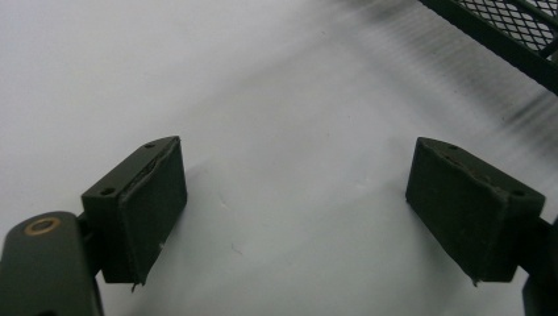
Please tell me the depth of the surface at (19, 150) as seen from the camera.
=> Looks like 138 mm.
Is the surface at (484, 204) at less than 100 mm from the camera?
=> yes
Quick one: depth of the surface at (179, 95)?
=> About 153 mm.
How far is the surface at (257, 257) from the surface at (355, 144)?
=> Estimated: 72 mm.
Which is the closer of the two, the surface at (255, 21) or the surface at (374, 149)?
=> The surface at (374, 149) is in front.
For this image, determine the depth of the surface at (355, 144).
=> Around 143 mm.
